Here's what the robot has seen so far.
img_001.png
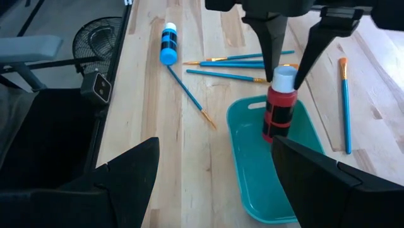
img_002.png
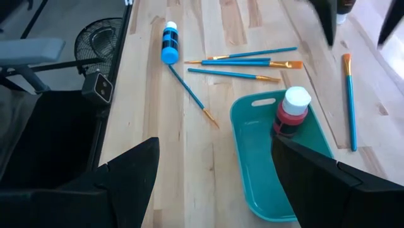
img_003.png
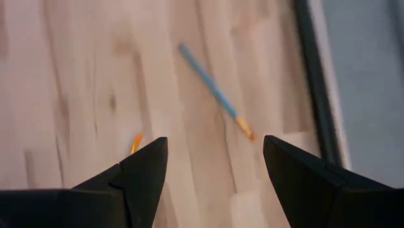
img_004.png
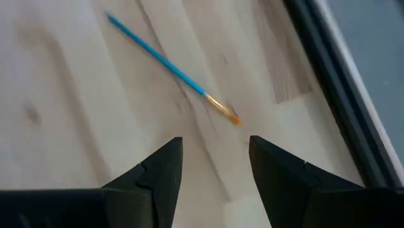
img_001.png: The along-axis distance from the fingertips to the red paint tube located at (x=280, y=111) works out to 127 mm.
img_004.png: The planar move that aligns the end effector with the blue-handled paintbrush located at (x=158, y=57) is 55 mm left and 34 mm up.
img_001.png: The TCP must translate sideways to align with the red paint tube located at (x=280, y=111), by 80 mm right.
